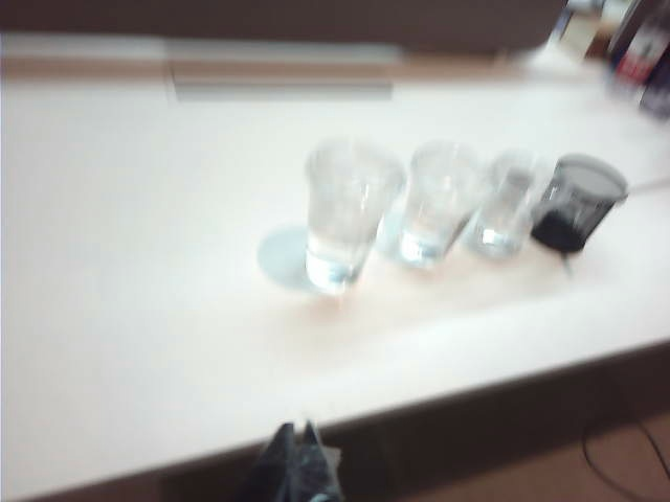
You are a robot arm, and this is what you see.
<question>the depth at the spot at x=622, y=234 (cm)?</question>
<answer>69.3</answer>
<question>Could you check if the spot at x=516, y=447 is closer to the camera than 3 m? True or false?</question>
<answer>True</answer>
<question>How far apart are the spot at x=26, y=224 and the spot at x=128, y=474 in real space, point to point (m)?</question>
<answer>0.302</answer>
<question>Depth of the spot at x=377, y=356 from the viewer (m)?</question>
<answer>0.475</answer>
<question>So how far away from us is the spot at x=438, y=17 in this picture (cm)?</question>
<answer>92.9</answer>
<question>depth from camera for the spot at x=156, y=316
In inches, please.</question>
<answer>18.2</answer>
